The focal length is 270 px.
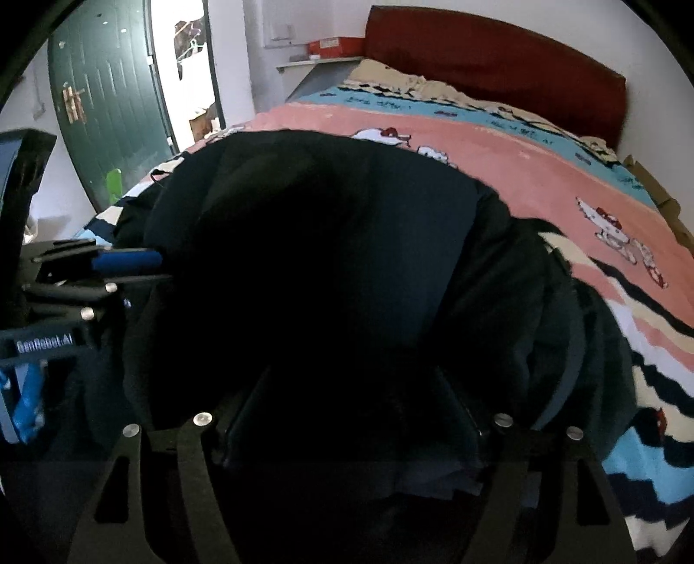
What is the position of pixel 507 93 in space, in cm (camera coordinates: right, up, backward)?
(77.3, 101.5, -88.7)

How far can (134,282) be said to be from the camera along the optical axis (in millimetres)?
112

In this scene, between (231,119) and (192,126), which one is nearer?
(231,119)

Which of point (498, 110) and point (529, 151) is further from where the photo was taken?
point (498, 110)

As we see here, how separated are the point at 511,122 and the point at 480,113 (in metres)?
0.128

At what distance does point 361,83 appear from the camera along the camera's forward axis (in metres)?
0.996

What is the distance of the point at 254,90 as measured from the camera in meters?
0.952

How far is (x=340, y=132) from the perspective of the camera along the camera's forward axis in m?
0.540

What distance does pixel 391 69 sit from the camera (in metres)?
1.023

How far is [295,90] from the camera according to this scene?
43.48 inches

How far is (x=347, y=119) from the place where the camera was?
2.008ft

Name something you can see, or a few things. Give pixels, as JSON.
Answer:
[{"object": "green door", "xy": [109, 96]}, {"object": "jacket", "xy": [330, 226]}]

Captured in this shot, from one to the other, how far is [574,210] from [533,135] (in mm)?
545

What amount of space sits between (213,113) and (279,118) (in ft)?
6.706

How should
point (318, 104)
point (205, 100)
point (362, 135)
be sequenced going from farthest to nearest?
point (205, 100) → point (318, 104) → point (362, 135)

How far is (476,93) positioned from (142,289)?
60.08 inches

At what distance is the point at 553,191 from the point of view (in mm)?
421

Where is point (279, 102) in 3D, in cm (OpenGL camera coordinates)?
(-40.0, 103.2, -111.2)
